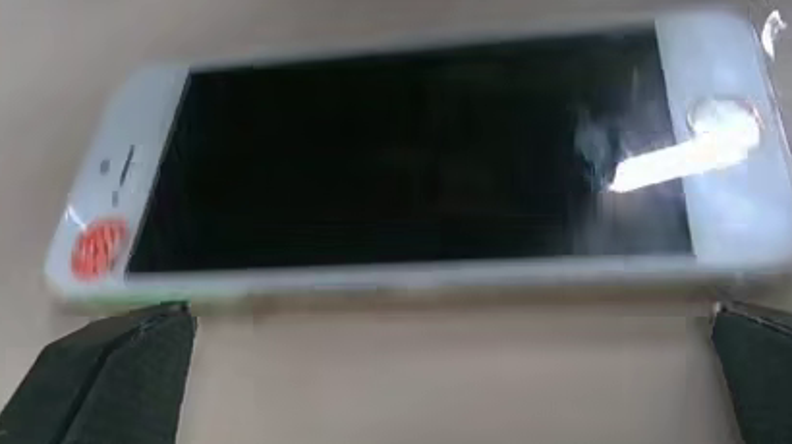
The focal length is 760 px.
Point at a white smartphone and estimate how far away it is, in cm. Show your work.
Position in the image: (615, 151)
Opposite edges: (70, 197), (782, 137)
Size in the image = sqrt((782 - 70)^2 + (197 - 137)^2) = 715 px
True size: about 11.6 cm
Depth = focal length * true size / size in the image = 760 * 11.6 / 715 = 12.3 cm
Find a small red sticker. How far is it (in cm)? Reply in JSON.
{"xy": [99, 246], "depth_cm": 12.6}
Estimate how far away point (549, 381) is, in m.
0.101
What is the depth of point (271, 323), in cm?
11.4
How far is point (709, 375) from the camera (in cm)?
9.8
